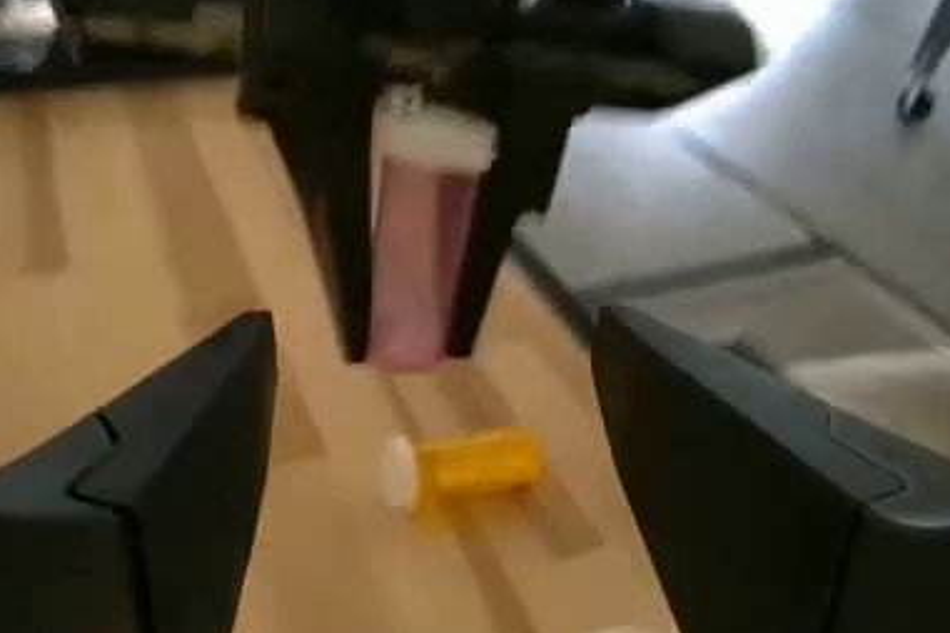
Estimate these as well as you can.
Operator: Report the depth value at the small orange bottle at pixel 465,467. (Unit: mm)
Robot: 318 millimeters
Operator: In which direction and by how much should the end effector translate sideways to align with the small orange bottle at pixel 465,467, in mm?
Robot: 31 millimeters right
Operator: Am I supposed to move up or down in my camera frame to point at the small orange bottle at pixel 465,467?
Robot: down
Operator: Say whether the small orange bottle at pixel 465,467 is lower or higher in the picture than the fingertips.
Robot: lower
